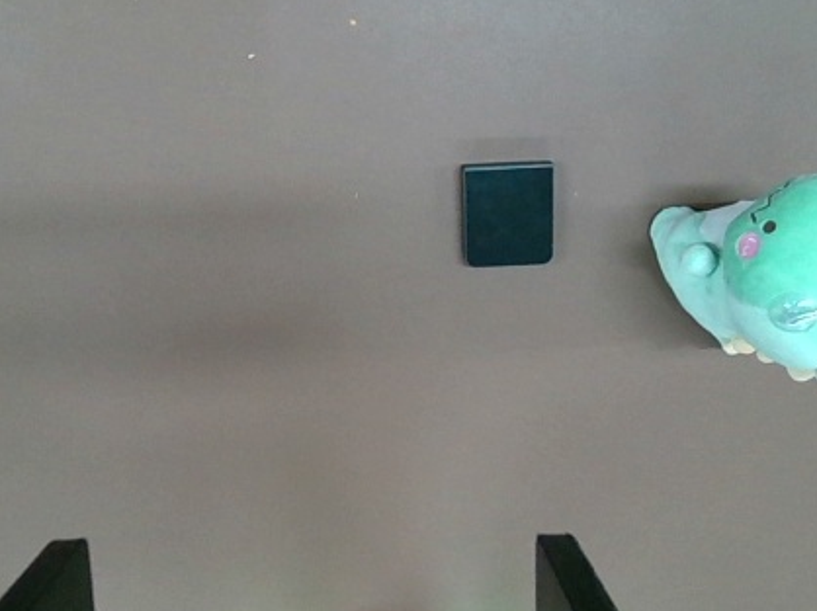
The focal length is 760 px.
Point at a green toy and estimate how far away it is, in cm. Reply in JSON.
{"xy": [792, 274], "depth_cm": 45.5}
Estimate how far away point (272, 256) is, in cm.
63.5
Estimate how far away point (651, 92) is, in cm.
59.4
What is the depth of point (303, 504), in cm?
69.4
